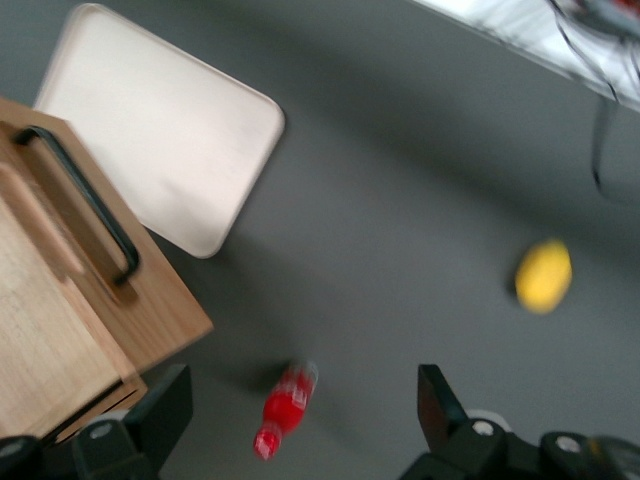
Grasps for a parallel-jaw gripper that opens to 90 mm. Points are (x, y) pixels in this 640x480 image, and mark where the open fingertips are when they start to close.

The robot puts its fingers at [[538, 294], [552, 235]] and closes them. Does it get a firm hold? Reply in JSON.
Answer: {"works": false, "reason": "finger_hits_object"}

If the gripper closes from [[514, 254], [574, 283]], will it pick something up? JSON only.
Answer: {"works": true}

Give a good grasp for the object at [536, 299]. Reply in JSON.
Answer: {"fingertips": [[508, 286], [572, 259]]}

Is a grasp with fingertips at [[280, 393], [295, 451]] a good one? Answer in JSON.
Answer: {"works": false, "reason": "slips"}

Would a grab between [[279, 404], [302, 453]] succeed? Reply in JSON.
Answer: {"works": false, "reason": "slips"}

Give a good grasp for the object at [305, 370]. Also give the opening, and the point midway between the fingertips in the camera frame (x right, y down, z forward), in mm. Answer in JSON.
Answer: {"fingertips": [[256, 408], [296, 447]], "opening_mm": 65, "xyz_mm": [-56, 220, 450]}

